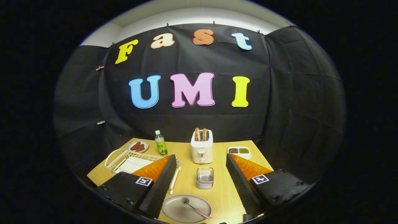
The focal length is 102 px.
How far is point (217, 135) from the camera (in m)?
0.885
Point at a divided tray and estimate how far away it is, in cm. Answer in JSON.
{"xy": [238, 151], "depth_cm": 62.2}
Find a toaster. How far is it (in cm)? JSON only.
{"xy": [202, 146], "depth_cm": 49.7}
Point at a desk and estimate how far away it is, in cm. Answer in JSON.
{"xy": [222, 189], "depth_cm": 33.3}
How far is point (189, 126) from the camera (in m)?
0.840
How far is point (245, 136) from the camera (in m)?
0.917
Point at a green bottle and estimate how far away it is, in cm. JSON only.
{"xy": [161, 143], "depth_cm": 57.0}
